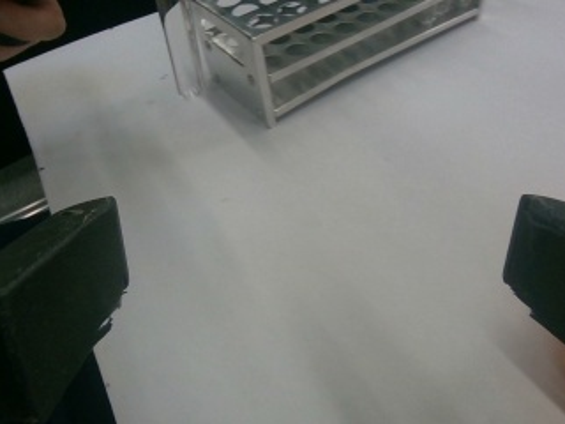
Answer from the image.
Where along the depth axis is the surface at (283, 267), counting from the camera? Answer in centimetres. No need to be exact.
22 centimetres.
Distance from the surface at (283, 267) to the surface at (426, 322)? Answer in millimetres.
80 millimetres.
